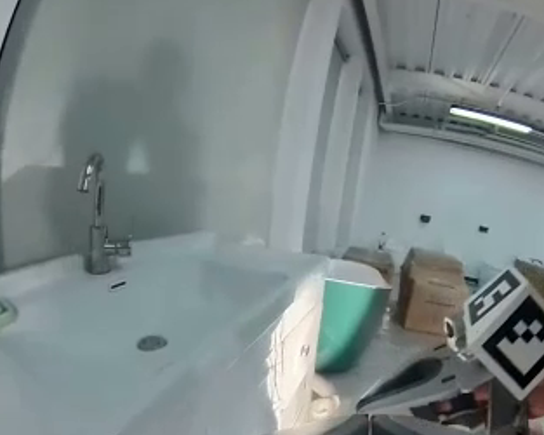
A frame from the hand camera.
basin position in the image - <132, 338>
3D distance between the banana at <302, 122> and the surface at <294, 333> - can't see any banana
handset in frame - no
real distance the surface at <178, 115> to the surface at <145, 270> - 61.1 cm
